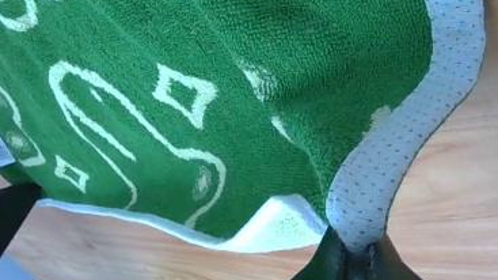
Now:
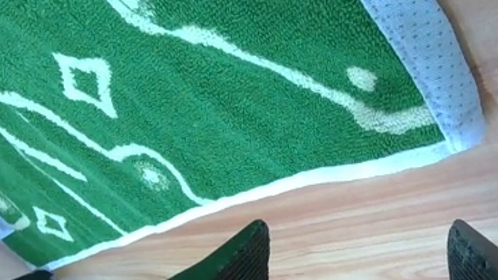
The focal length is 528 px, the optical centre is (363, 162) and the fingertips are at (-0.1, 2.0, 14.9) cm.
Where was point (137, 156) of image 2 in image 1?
[206, 163]
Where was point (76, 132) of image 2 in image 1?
[148, 124]
